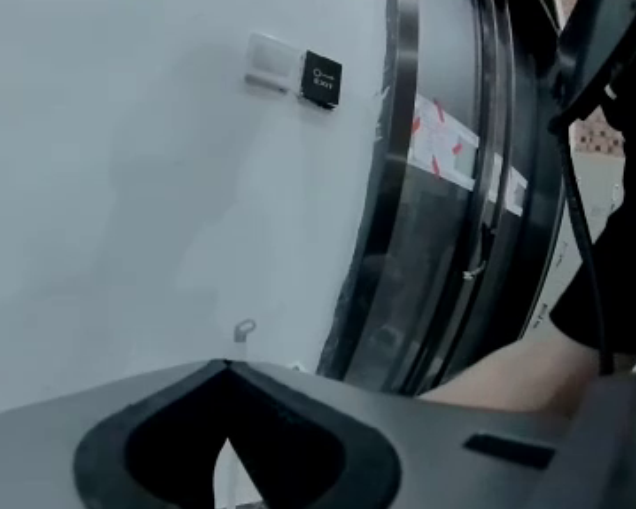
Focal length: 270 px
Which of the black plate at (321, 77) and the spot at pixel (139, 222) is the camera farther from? the black plate at (321, 77)
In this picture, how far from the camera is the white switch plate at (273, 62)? around 17 inches
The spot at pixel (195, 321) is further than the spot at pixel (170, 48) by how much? around 6 inches
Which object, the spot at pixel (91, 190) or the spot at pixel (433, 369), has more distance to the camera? the spot at pixel (433, 369)
